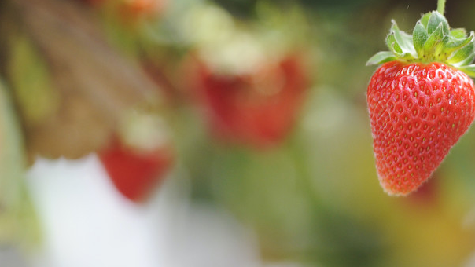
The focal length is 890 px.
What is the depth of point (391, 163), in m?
0.224
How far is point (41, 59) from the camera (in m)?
0.382
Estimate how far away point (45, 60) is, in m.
0.382
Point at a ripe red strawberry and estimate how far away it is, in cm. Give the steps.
Pixel: (420, 100)
Edge pixels: (395, 192), (443, 17)
Size in pixels = √((443 - 395)² + (192 - 17)²) = 181 px
Physical size ≈ 4.5 cm
Depth = focal length × physical size / size in pixels = 890 × 4.5 / 181 = 22.1 cm
